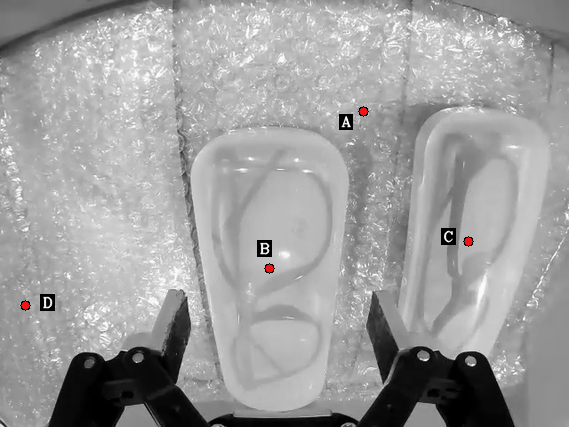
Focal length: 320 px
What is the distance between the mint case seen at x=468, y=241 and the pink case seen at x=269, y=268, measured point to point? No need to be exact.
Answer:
9 centimeters
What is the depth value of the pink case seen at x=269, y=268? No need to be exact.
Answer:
16 centimeters
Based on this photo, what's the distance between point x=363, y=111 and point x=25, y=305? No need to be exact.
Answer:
23 centimeters
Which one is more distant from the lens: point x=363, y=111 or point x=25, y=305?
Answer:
point x=25, y=305
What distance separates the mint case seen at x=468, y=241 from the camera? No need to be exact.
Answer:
12 centimeters
